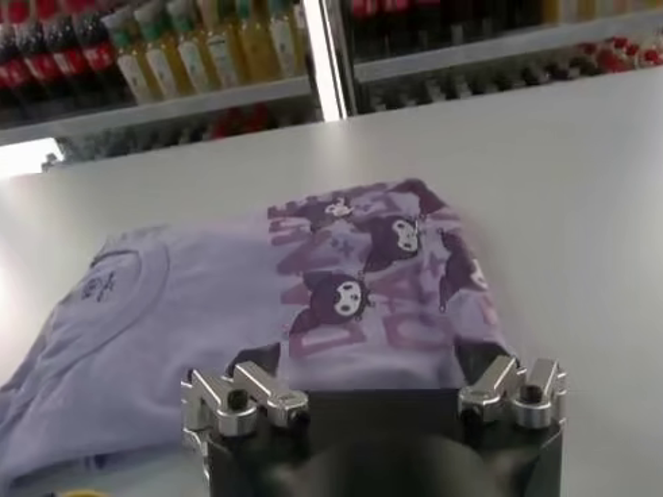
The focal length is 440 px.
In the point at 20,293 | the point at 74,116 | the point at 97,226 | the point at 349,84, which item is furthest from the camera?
the point at 74,116

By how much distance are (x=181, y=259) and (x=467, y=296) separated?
0.19 m

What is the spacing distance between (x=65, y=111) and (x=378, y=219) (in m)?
1.12

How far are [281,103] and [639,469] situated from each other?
1253mm

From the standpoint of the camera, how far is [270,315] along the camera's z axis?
0.888ft

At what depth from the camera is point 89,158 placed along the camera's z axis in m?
1.30

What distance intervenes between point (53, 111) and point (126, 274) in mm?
1056

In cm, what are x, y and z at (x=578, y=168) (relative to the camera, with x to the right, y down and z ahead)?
(20.7, -6.7, 35.7)

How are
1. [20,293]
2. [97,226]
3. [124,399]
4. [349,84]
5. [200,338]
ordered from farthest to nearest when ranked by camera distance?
[349,84]
[97,226]
[20,293]
[200,338]
[124,399]

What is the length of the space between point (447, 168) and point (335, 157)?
0.12 meters

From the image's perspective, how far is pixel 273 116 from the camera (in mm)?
1275

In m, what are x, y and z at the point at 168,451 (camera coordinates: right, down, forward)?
(-0.083, 0.103, 0.228)

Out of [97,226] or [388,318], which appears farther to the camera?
[97,226]

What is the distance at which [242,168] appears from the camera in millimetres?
485

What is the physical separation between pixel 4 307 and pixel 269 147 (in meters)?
0.29

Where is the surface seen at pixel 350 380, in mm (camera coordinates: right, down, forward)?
(10, 67, 225)

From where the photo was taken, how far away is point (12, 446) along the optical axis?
0.22m

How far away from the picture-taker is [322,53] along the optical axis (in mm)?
896

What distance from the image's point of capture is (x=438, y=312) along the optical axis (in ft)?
0.80

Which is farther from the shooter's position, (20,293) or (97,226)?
(97,226)

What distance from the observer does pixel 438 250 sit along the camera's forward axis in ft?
0.90

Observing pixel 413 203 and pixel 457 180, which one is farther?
pixel 457 180

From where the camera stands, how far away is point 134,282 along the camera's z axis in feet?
0.99
